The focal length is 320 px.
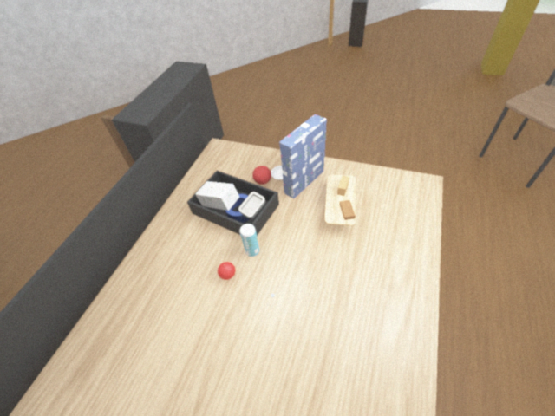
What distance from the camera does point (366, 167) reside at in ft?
4.617

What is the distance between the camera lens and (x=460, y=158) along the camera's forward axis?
2.444 meters

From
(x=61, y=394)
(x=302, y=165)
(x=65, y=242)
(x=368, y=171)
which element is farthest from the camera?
(x=368, y=171)

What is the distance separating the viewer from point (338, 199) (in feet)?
3.985

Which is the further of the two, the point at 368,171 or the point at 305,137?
the point at 368,171

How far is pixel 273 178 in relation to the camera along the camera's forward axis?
1.405 meters

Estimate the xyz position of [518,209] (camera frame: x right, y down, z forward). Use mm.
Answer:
(1582, 9, 2097)

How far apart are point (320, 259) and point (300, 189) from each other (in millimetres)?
329

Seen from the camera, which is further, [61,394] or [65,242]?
[65,242]

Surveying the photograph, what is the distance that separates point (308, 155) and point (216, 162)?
1.606 ft

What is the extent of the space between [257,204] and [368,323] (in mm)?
575

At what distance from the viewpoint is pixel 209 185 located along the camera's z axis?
1.274 m

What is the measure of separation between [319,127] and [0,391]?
129.0cm

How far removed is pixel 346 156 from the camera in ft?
8.373

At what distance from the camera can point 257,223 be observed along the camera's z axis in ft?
3.871

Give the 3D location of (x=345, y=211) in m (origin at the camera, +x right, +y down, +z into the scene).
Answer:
(0.246, 0.011, 1.151)

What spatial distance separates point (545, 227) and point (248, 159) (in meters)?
1.906

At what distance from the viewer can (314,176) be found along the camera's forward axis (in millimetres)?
1362

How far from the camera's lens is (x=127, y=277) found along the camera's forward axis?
44.83 inches

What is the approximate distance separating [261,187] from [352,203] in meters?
0.359

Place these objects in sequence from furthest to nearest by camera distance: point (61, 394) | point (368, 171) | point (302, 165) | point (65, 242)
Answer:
point (368, 171)
point (302, 165)
point (65, 242)
point (61, 394)

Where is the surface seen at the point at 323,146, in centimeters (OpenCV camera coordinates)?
(18.9, -24.9, 129.8)
